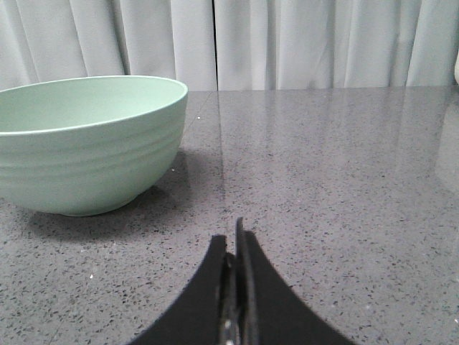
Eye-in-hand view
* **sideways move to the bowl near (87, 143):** 3.8 in to the left.
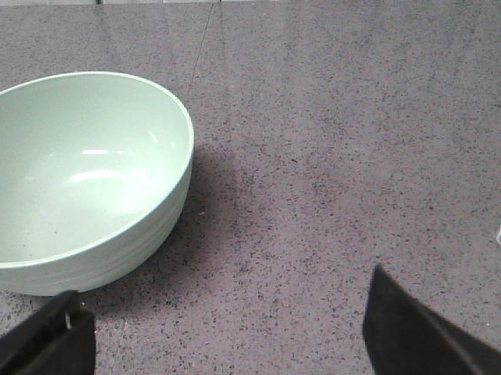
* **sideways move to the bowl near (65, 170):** 5.6 in to the left.
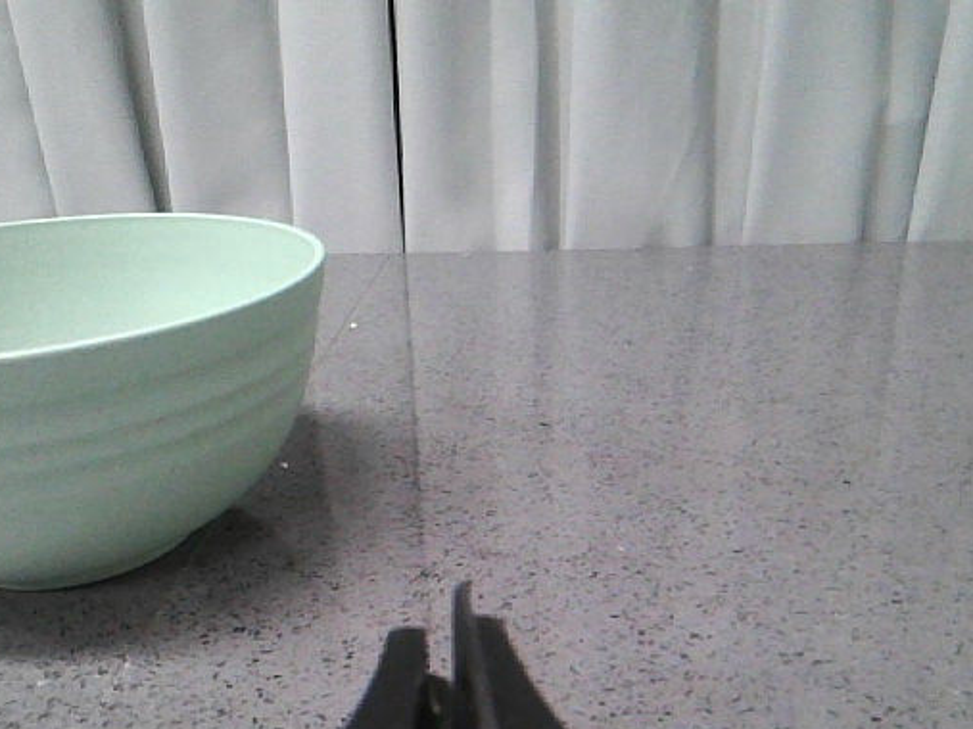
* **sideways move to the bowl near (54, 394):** 3.9 in to the left.
